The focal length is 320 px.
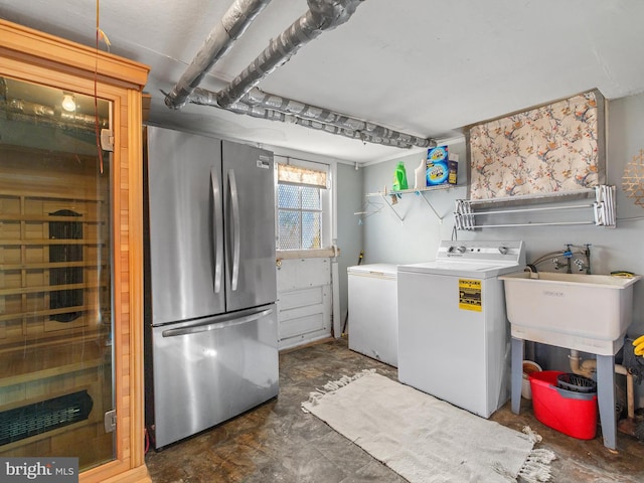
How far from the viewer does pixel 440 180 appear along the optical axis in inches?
119

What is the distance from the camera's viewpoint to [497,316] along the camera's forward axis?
2303 millimetres

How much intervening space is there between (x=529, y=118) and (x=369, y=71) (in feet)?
5.09

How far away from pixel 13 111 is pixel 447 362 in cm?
293

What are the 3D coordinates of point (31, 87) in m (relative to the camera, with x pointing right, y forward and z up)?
(-1.29, 1.43, 0.68)

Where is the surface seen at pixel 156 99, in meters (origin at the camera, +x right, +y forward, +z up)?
(-1.17, 2.28, 1.01)

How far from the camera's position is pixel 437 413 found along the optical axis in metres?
2.30

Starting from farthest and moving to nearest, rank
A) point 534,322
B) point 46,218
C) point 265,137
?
point 265,137, point 534,322, point 46,218

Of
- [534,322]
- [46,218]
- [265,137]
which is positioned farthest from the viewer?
[265,137]

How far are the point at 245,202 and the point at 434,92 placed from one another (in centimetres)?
150

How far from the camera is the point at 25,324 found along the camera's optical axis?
5.06 feet

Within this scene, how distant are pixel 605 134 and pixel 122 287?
10.6 ft

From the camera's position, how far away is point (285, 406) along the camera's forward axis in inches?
96.0

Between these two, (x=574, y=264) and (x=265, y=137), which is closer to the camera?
(x=574, y=264)

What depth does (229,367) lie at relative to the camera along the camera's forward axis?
2197mm

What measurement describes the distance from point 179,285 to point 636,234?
303cm

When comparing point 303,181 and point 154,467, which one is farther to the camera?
point 303,181

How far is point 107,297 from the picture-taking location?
1.66 metres

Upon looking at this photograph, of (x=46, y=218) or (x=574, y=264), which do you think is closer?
(x=46, y=218)

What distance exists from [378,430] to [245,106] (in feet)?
7.52

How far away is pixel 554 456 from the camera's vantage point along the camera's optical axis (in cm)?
184

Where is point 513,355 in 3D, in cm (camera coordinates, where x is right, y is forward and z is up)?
(136, 230, -81)

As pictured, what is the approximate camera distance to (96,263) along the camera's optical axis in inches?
65.7
